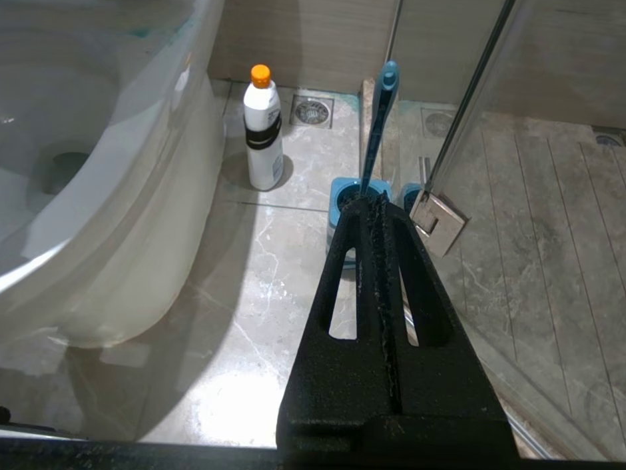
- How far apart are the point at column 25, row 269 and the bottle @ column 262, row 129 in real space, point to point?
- 467 mm.
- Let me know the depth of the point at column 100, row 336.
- 683 mm.
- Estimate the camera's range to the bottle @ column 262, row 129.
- 760 mm.
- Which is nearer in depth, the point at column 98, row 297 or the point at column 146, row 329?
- The point at column 98, row 297.
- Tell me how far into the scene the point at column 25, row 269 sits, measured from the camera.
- 378 mm.
